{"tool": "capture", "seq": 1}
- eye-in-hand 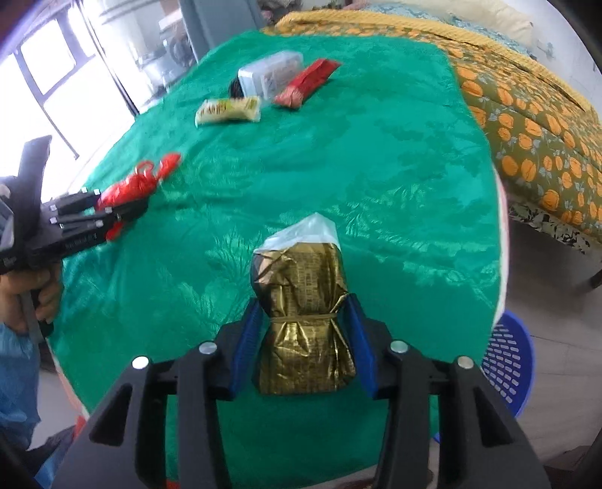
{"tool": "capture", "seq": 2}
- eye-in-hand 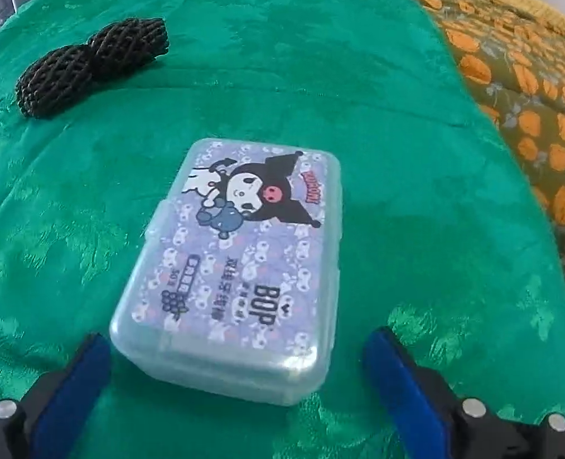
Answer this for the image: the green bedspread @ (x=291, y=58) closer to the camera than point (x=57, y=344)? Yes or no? no
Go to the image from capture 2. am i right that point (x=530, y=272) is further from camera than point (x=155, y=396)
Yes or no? yes
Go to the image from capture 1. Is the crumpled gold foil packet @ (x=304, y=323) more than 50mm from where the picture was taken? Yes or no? yes
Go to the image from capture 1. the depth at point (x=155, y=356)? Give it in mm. 126
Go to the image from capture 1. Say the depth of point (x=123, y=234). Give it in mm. 188
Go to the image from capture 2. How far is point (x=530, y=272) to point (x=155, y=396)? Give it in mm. 166
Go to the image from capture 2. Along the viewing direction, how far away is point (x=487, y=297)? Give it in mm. 125
